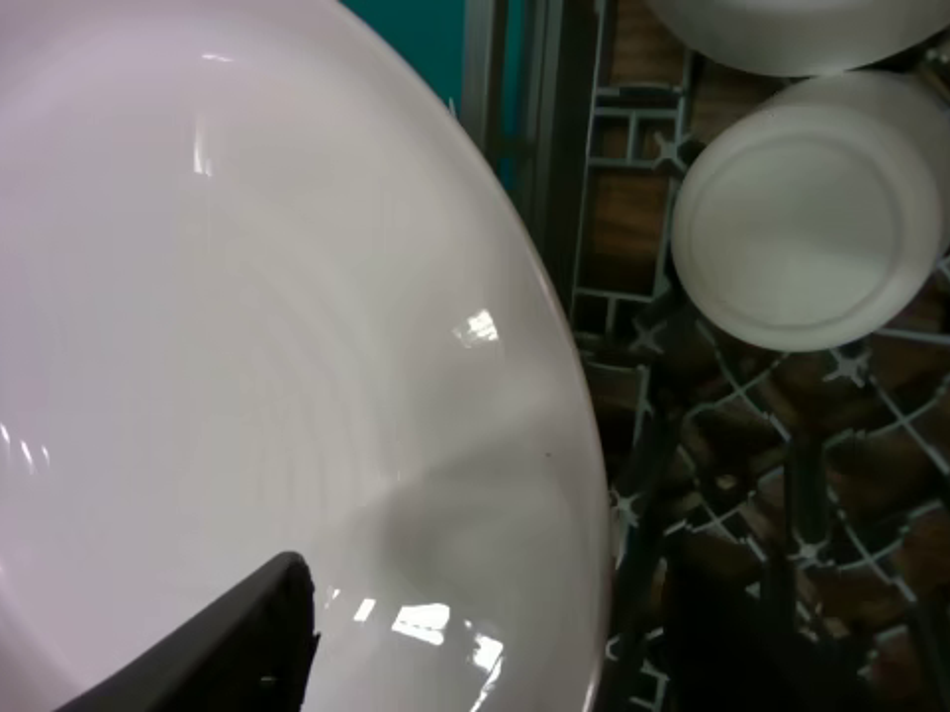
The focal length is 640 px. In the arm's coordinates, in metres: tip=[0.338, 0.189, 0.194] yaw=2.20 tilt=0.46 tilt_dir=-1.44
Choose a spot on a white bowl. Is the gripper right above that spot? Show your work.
White bowl: pixel (780, 38)
Going straight down, the gripper lands at: (679, 345)
Error right in the picture ~ 0.031 m
Error up in the picture ~ 0.104 m
Picture right, in the arm's axes = (cos(yaw), sin(yaw)) = (cos(2.20), sin(2.20)) = (-0.589, 0.808)
Picture up, in the arm's axes = (-sin(yaw), cos(yaw)) = (-0.808, -0.589)
Move = error right * picture right + error up * picture up = 0.031 * (-0.589, 0.808) + 0.104 * (-0.808, -0.589) = (-0.102, -0.036) m
Target = tip + move = (0.338, 0.189) + (-0.102, -0.036) = (0.236, 0.153) m
Distance to move = sqrt((-0.102)**2 + (-0.036)**2) = 0.108 m
Lined up (within 0.02 m)? 0.108 >= 0.02, so no
